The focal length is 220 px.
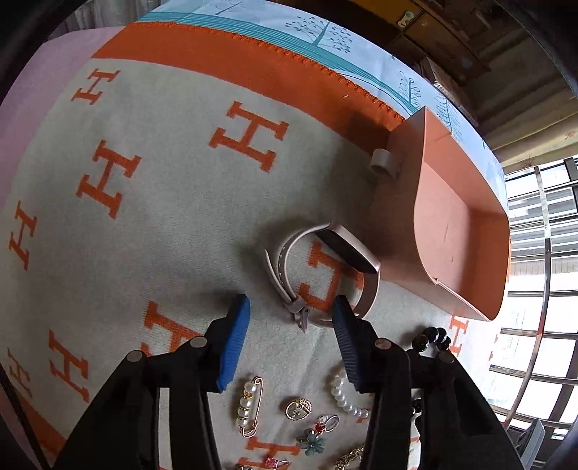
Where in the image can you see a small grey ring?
(383, 163)

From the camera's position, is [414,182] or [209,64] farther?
[209,64]

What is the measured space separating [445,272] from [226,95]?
0.800 feet

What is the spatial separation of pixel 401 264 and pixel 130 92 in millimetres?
239

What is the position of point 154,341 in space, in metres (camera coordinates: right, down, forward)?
(-0.082, 0.059, 0.109)

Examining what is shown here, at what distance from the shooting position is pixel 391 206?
0.128 metres

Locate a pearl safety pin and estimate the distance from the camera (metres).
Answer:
(249, 404), 0.117 metres

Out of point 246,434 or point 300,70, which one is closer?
point 246,434

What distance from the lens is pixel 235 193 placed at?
5.17 inches

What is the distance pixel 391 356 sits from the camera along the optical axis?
0.067 metres

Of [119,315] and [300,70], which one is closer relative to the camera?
[119,315]

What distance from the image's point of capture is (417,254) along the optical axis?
0.346 feet

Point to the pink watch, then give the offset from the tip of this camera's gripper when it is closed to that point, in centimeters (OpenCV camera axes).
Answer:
[325,270], offset (2.5, -1.8, 1.1)

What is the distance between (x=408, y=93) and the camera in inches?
7.77

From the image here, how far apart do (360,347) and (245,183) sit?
111 mm

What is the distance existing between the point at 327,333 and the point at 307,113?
16.2 cm

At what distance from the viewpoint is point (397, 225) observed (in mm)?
117

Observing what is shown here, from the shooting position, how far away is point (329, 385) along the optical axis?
5.32 inches

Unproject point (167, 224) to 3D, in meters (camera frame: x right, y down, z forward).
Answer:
(-0.072, -0.012, 0.119)

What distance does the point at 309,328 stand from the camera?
0.135m
